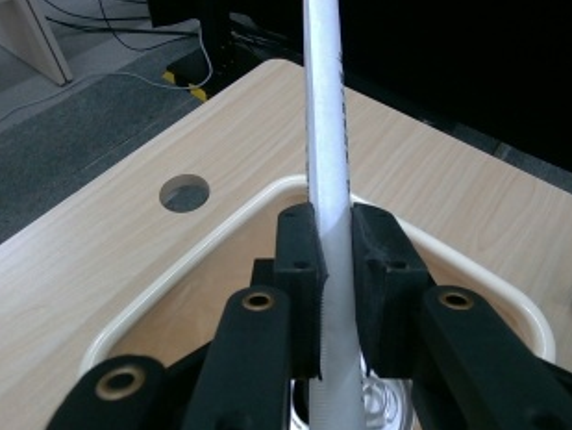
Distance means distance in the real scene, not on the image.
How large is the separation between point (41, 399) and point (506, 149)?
1456 mm

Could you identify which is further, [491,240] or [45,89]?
[45,89]

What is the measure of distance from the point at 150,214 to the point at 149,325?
8.97 inches

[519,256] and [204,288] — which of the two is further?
[519,256]

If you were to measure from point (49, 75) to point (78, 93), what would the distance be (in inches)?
6.20

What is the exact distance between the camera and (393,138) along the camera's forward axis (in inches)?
18.00

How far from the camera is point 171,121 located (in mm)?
1446

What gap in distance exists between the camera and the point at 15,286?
0.346 metres

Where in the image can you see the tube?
(326, 101)

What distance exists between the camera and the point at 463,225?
38.7 cm

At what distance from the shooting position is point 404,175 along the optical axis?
423mm

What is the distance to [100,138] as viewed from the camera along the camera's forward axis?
138.8 centimetres

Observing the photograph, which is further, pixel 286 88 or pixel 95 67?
pixel 95 67

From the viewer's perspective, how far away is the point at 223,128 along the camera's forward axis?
18.36 inches

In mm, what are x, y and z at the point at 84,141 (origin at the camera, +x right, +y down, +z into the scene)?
(-679, -247, 1374)

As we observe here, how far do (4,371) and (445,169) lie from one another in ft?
1.418

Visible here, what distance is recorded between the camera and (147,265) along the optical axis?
359 mm

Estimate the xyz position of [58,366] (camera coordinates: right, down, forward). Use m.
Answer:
(-0.170, 0.113, 0.306)
